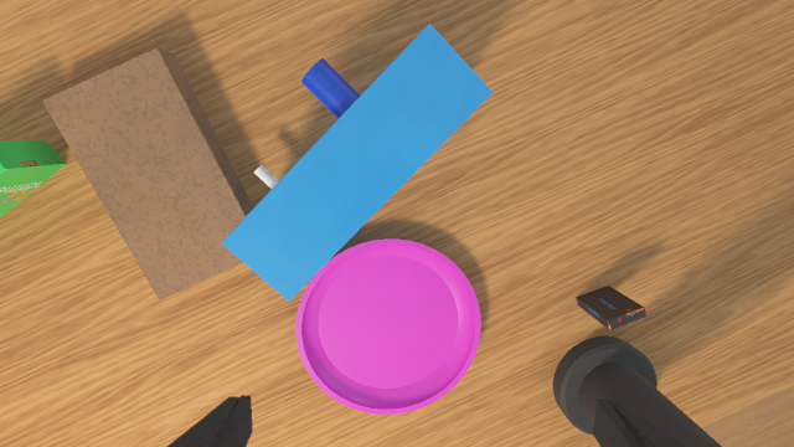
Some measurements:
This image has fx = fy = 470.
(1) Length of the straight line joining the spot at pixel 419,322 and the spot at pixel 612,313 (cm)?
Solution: 15.6 cm
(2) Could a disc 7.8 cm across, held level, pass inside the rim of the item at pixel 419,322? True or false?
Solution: true
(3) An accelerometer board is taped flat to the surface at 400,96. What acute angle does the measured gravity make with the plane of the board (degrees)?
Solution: 90°
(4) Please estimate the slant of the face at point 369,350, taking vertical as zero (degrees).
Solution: 90°
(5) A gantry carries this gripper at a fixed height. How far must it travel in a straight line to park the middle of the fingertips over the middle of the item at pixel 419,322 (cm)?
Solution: 9.3 cm
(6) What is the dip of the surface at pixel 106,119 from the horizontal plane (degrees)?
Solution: 0°
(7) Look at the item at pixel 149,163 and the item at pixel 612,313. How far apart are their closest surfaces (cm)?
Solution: 27.0 cm
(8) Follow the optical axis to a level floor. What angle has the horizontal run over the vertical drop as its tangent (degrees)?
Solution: 11°
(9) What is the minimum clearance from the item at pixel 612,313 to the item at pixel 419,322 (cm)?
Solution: 9.1 cm
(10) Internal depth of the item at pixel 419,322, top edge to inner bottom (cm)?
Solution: 1.3 cm
